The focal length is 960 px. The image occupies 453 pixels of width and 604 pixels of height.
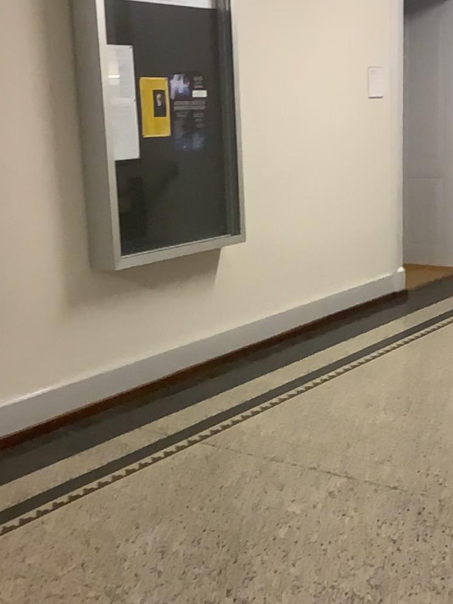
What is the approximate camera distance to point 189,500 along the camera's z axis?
3.72m

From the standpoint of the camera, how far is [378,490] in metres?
3.73

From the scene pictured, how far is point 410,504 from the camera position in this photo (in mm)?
3593

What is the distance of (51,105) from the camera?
4.51 metres

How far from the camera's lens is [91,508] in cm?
368

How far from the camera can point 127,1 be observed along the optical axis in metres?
4.89

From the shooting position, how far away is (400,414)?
4597 mm

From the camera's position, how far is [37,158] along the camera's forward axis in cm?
450

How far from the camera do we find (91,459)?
4187 millimetres
